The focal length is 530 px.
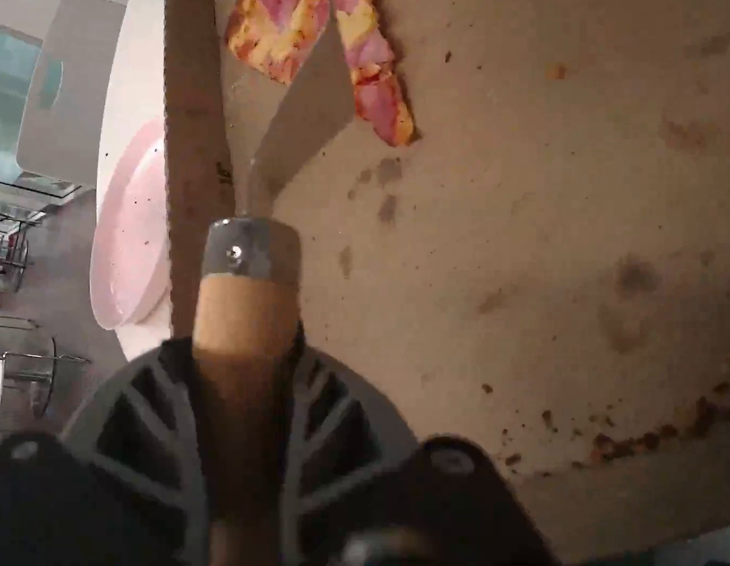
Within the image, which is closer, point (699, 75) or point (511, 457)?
point (699, 75)

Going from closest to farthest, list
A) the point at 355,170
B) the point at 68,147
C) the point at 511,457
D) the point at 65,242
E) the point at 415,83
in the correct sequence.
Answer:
the point at 511,457 < the point at 415,83 < the point at 355,170 < the point at 68,147 < the point at 65,242

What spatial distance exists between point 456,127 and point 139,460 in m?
0.172

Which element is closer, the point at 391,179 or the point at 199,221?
the point at 391,179

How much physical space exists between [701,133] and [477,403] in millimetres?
105

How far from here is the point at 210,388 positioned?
0.102 meters

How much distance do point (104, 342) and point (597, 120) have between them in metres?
2.787

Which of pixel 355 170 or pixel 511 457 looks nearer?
pixel 511 457

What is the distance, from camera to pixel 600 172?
6.57 inches

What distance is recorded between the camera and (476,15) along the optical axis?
0.682 ft

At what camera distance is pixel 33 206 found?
12.173 ft

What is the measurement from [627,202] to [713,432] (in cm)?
6.6

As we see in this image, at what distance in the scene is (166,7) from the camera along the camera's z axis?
1.222ft

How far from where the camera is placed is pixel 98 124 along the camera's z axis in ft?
3.444

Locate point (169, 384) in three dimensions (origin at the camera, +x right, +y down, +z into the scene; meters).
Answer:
(-0.035, 0.020, 0.094)

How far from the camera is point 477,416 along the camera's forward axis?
0.610 feet

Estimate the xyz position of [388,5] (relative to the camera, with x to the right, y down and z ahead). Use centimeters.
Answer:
(1.6, -13.5, 24.7)

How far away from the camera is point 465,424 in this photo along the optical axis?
189 millimetres

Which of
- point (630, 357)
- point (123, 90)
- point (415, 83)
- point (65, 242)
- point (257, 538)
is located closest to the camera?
point (257, 538)

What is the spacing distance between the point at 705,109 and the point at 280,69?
21.8 cm

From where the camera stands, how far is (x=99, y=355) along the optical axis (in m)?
2.578

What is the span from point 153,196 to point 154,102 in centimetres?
12.6

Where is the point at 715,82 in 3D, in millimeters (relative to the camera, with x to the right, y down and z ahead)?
(100, -53, 144)
